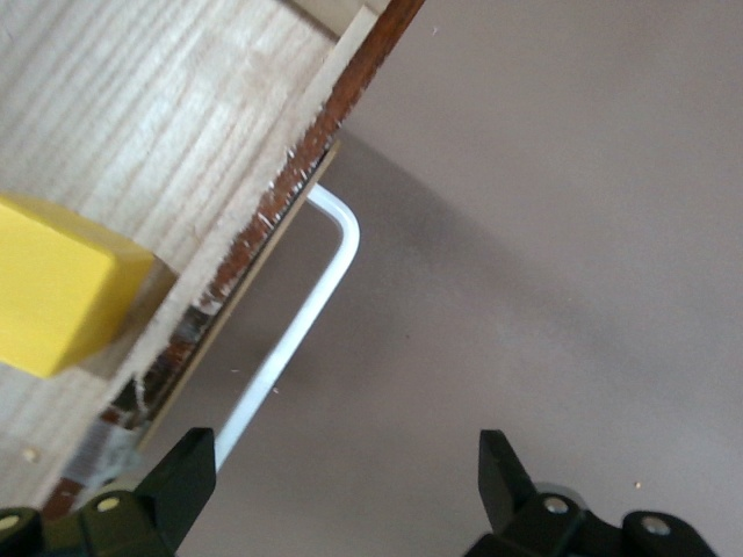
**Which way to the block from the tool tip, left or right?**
Left.

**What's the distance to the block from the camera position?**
14.8 centimeters.

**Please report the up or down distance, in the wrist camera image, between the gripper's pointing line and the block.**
6.6 centimeters up.

